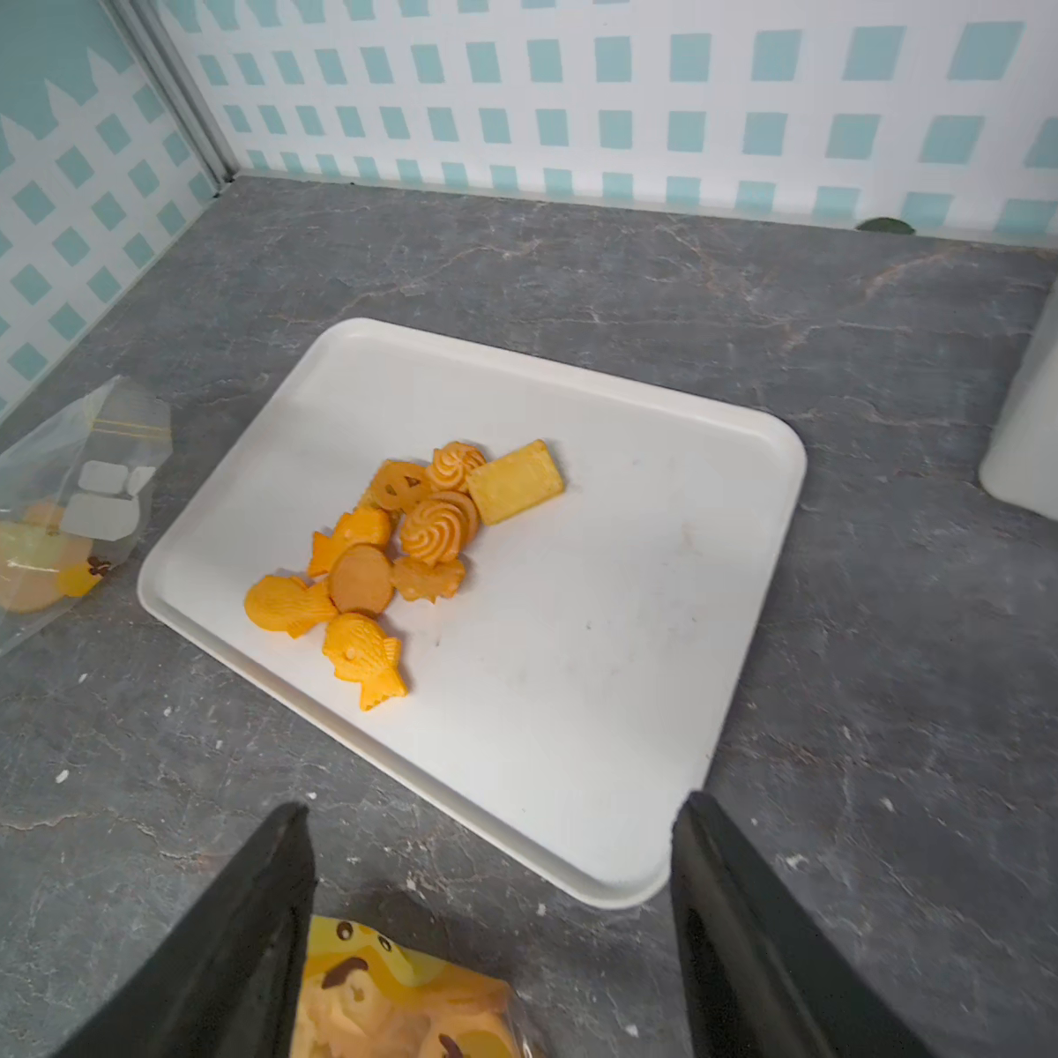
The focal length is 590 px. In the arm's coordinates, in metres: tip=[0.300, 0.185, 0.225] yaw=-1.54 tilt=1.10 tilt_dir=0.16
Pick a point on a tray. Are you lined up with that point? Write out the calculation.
Tray: at (571, 674)
Going straight down, the gripper lands at: (597, 926)
Gap right in the picture: about -0.004 m
Gap up in the picture: about 0.108 m
Picture right, in the arm's axes = (cos(yaw), sin(yaw)) = (cos(-1.54), sin(-1.54)) = (0.031, -1.000)
Picture up, in the arm's axes = (-sin(yaw), cos(yaw)) = (1.000, 0.031)
Move = gap right * picture right + gap up * picture up = -0.004 * (0.031, -1.000) + 0.108 * (1.000, 0.031) = (0.108, 0.007) m
New position = tip + move = (0.300, 0.185) + (0.108, 0.007) = (0.408, 0.192) m
Distance to move = sqrt(0.108^2 + 0.007^2) = 0.108 m
Lined up (within 0.02 m)? 0.108 >= 0.02, so no
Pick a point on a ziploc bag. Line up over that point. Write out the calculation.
Ziploc bag: at (18, 541)
Going straight down, the gripper lands at: (597, 926)
Gap right in the picture: about -0.351 m
Gap up in the picture: about 0.194 m
Picture right, in the arm's axes = (cos(yaw), sin(yaw)) = (cos(-1.54), sin(-1.54)) = (0.031, -1.000)
Picture up, in the arm's axes = (-sin(yaw), cos(yaw)) = (1.000, 0.031)
Move = gap right * picture right + gap up * picture up = -0.351 * (0.031, -1.000) + 0.194 * (1.000, 0.031) = (0.183, 0.357) m
New position = tip + move = (0.300, 0.185) + (0.183, 0.357) = (0.483, 0.542) m
Distance to move = sqrt(0.183^2 + 0.357^2) = 0.401 m
Lined up before moving (within 0.02 m)? 0.401 >= 0.02, so no
